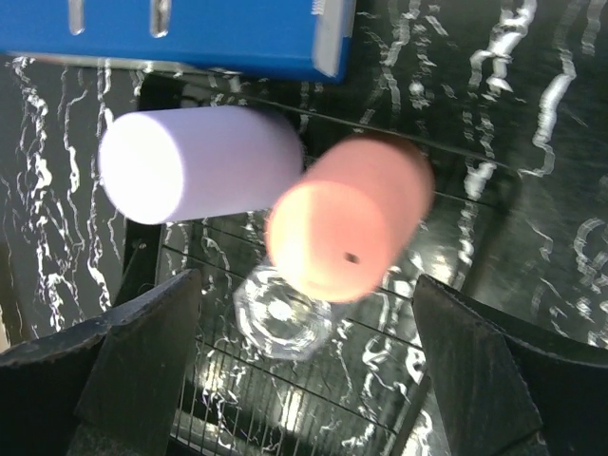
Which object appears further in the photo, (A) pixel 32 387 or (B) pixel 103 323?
(B) pixel 103 323

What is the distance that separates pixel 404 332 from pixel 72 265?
410 millimetres

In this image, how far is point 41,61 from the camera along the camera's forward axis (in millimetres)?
409

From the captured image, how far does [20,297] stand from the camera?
1.710 feet

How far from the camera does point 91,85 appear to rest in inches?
15.44

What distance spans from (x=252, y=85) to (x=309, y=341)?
0.739 ft

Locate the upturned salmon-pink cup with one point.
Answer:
[347,229]

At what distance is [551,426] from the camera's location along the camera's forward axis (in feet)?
0.210

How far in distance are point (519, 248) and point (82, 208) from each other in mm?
459

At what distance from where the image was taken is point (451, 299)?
10.9 centimetres

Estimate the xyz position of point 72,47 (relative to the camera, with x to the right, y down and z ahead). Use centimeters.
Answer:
(-18.8, -14.7, 29.4)

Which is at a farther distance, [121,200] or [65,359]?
[121,200]

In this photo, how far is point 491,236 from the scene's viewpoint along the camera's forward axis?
289mm

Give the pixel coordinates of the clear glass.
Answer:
[280,314]

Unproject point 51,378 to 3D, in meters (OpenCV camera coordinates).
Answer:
(-0.045, 0.026, 0.065)

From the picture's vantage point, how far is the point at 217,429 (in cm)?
44.3

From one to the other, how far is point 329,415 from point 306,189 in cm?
29.9

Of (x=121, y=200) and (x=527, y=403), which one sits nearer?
(x=527, y=403)

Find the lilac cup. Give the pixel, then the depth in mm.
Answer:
(191, 161), 192 mm

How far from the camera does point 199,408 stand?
0.445 m
